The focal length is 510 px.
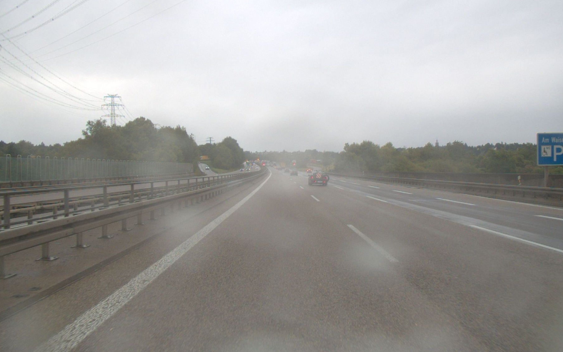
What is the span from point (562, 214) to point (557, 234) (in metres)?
7.06

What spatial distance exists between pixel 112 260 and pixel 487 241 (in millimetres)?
8035

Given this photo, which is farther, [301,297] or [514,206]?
[514,206]

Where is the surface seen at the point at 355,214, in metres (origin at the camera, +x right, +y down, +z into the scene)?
(2.80, 1.39, 19.09)

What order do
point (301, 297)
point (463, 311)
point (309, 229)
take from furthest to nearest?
point (309, 229) > point (301, 297) > point (463, 311)

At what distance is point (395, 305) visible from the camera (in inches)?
235

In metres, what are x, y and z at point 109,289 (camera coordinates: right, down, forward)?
(-2.30, 1.44, 6.82)

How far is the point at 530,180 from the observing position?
102 ft

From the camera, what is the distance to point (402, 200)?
28370mm

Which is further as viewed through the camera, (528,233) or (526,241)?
(528,233)

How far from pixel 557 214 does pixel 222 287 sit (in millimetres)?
16573

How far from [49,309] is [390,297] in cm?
404

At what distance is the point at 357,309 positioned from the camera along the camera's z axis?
5.84 metres

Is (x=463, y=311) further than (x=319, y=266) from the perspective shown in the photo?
No

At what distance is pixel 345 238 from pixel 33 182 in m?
48.1

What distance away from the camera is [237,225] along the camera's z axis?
48.5ft

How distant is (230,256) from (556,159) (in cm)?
2504

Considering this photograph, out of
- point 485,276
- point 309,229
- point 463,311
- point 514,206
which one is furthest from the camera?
point 514,206

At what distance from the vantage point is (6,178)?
47.7 meters

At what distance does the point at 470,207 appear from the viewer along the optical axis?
23.4 m

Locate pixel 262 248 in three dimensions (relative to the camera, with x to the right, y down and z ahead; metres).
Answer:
(-0.39, 1.43, 10.51)

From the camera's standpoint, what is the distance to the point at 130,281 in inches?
286

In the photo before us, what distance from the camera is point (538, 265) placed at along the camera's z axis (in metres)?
8.61
